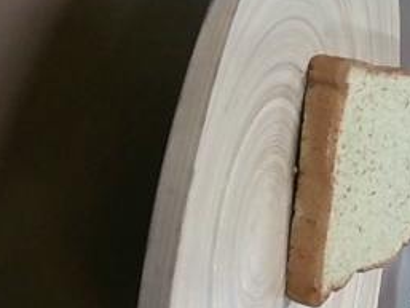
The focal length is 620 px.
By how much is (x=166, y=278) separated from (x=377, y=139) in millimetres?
196

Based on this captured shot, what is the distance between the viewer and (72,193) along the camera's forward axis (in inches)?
7.35

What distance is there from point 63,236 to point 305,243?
0.417 feet

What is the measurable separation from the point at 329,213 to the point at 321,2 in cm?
9.0

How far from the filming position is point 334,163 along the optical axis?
0.879 feet

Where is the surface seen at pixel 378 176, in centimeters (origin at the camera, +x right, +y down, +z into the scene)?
(8.6, 1.1, 30.7)

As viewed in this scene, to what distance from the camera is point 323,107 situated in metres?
0.265

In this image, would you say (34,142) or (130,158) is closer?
(34,142)

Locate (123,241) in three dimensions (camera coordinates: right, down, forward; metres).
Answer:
(-0.029, 0.031, 0.216)

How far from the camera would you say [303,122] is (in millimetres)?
270

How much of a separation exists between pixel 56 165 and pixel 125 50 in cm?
4.9

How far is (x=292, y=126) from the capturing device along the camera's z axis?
26.5 cm

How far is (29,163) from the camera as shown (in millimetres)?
169

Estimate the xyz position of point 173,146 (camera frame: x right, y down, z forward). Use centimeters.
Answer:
(-0.7, -0.2, 13.0)

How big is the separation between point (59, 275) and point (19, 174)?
37 millimetres

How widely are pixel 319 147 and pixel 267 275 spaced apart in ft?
0.194

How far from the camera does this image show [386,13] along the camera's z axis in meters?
0.322

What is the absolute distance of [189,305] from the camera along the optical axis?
19.2 cm

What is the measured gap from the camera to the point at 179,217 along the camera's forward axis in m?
0.127
